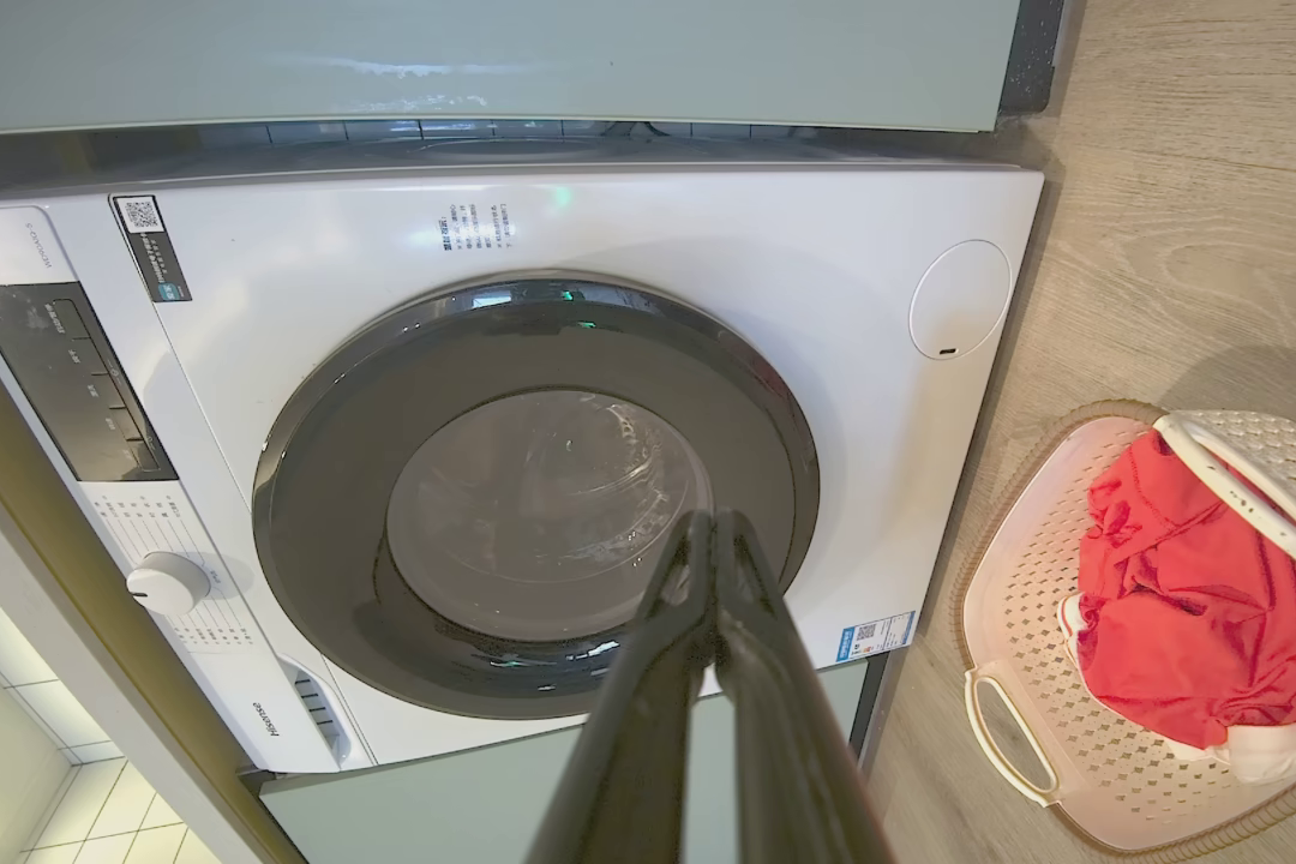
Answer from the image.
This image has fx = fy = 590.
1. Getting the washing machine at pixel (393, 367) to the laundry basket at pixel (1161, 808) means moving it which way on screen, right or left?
Right.
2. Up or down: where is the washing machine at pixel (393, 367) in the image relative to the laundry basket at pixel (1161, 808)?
Up.
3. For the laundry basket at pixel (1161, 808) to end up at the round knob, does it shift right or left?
Left.
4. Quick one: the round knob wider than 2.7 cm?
Yes.
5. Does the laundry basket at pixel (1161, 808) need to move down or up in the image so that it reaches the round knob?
Up.
